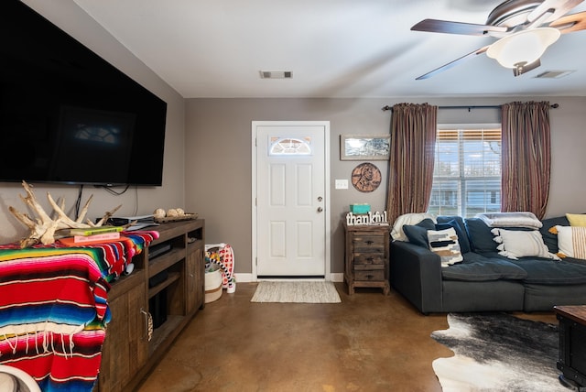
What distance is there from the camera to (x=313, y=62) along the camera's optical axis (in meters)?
2.37

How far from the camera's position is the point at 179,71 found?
8.37 feet

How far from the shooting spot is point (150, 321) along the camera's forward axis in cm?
165

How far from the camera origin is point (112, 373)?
47.8 inches

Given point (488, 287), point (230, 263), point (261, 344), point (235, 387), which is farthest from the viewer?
point (230, 263)

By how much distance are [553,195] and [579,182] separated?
372 mm

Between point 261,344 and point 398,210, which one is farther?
point 398,210

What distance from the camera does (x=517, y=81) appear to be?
2.80 meters

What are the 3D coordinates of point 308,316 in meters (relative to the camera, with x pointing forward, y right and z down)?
(2.34, 0.15, 1.16)

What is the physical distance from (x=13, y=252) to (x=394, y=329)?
2.50 metres

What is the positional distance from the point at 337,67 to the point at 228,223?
2.29 metres

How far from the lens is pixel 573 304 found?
2244 mm

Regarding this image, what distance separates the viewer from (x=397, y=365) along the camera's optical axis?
5.46 feet

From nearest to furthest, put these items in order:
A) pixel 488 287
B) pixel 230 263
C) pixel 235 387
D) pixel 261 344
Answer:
pixel 235 387, pixel 261 344, pixel 488 287, pixel 230 263

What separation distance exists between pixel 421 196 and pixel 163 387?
124 inches

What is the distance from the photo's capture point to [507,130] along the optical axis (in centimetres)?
312

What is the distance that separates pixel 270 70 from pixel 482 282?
9.67ft

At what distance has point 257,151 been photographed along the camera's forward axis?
325 cm

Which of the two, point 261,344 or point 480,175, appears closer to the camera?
point 261,344

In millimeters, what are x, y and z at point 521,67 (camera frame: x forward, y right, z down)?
(1644, 1549, -872)

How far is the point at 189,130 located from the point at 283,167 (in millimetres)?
1355

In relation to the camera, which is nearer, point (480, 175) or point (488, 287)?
point (488, 287)

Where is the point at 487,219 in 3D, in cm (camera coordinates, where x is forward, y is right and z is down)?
(293, 235, 28)
